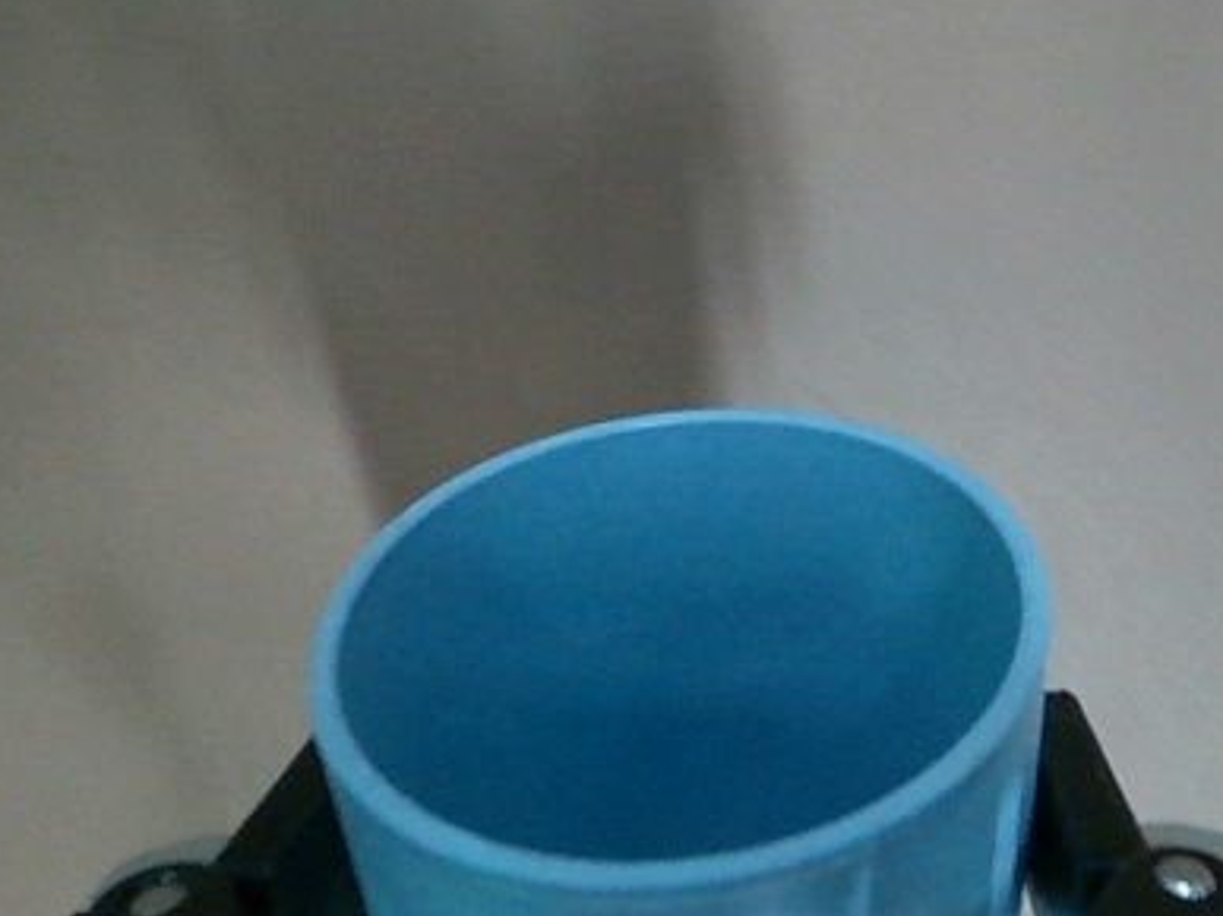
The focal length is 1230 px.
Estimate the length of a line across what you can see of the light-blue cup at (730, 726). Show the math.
Real span ≈ 7.1 cm
Edge pixels: (314, 726), (1038, 726)
Span in the image = 1038 - 314 = 724 px
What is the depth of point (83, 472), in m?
0.234
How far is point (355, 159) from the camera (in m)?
0.229
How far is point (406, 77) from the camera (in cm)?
22.8
